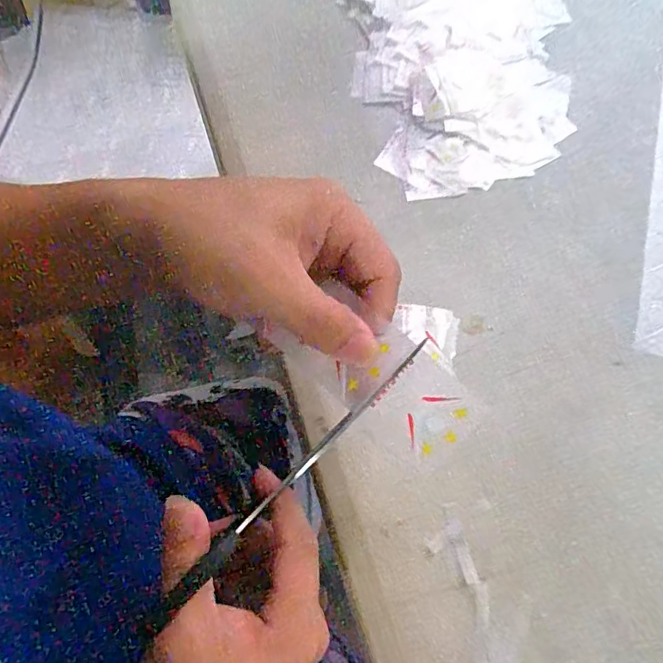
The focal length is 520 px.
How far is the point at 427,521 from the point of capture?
0.942 ft

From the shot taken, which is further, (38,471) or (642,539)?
(642,539)

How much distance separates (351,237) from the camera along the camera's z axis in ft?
0.758

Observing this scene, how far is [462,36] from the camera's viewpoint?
41.5 centimetres

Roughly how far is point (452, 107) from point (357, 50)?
3.39 inches

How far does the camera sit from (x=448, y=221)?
1.179 feet

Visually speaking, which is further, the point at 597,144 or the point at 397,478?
the point at 597,144

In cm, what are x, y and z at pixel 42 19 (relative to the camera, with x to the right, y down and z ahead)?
(-41.8, -44.6, 74.2)

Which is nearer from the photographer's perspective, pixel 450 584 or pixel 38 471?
pixel 38 471

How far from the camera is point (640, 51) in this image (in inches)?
16.98

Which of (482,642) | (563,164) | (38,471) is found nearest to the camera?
(38,471)

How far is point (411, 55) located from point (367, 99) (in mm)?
47

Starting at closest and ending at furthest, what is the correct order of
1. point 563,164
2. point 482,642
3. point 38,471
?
point 38,471 < point 482,642 < point 563,164

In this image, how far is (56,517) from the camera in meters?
0.232

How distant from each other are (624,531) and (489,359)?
0.376ft

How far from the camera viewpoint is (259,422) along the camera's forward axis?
26.6cm

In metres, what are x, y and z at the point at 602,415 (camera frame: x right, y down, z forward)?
(0.152, 0.050, 0.317)

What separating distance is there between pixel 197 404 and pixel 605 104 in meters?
0.358

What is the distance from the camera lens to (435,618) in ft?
0.886

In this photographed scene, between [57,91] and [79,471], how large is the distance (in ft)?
2.535

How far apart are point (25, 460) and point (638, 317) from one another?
35.5 centimetres

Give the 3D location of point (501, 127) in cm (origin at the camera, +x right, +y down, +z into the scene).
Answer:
(11.4, -13.9, 39.3)

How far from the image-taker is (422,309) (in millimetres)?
328
